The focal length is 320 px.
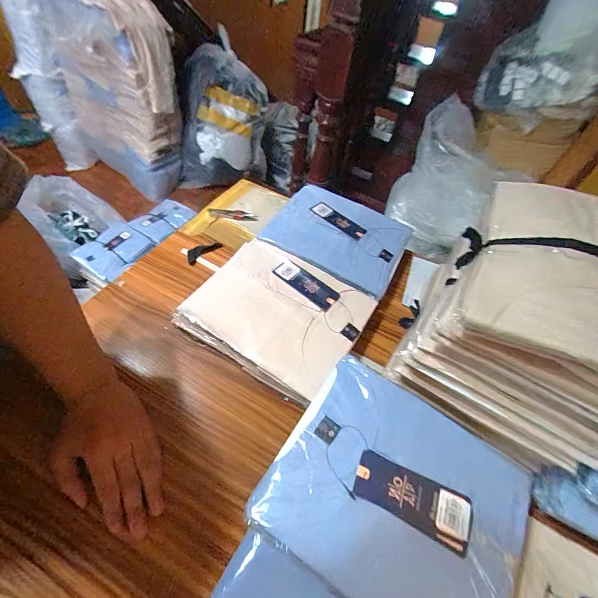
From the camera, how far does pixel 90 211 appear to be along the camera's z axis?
145.5cm

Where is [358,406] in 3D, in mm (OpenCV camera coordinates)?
(71, 128, 380)

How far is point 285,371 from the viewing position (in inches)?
17.68

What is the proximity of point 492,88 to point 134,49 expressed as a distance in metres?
1.421

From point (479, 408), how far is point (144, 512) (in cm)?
40.0

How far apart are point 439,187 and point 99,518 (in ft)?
4.341

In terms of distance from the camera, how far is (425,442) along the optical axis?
355 mm

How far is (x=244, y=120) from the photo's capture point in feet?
5.792

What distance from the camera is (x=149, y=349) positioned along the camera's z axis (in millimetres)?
484

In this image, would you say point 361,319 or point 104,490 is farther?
point 361,319

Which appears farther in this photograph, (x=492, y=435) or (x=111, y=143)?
(x=111, y=143)

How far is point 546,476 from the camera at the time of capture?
37.9 cm

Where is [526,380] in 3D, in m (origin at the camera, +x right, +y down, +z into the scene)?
(0.216, 0.077, 0.301)

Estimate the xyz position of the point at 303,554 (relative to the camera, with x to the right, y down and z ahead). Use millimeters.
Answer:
(4, 235, 292)

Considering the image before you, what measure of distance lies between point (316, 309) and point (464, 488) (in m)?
0.295

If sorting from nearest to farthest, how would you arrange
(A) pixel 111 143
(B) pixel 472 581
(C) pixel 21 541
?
(B) pixel 472 581 < (C) pixel 21 541 < (A) pixel 111 143

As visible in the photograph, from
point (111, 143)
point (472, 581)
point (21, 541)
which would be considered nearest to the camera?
point (472, 581)

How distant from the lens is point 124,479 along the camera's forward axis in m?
0.370

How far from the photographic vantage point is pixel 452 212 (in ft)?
3.877

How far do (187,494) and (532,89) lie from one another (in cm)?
152.8

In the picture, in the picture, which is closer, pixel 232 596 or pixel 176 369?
pixel 232 596

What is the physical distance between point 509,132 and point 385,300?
3.853 feet

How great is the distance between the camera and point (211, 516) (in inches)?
14.48
